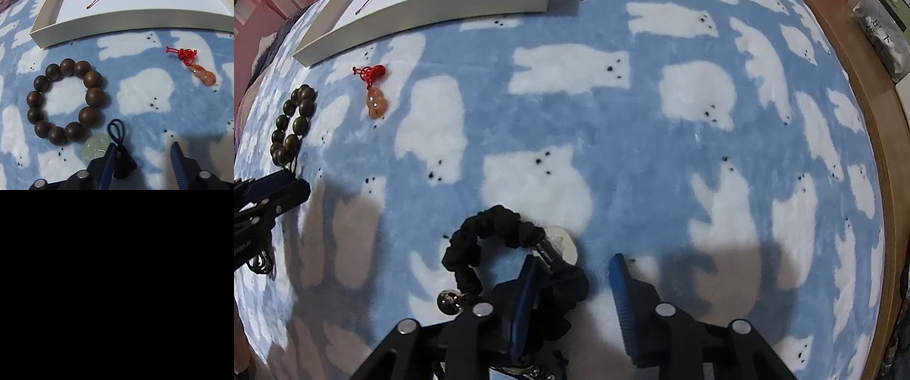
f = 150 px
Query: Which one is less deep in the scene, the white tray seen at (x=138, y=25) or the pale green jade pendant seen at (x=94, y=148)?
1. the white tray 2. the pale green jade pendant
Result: 2.
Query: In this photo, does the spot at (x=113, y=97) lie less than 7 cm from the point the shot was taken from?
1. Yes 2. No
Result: 2.
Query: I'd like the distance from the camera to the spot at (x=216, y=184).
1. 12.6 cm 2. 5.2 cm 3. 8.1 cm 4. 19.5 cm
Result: 2.
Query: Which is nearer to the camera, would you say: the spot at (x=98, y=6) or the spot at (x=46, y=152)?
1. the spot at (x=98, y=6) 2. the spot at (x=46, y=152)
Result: 2.
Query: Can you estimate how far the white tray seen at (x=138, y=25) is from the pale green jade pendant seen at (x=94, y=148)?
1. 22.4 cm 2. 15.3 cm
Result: 2.
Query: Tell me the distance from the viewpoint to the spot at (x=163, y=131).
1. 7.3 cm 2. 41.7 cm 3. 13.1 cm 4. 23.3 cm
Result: 3.
